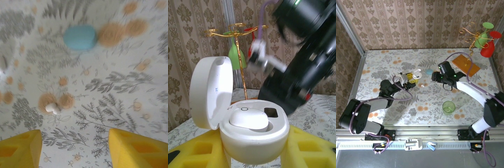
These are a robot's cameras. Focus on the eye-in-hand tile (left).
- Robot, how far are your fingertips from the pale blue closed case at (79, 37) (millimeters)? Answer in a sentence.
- That's about 180 mm.
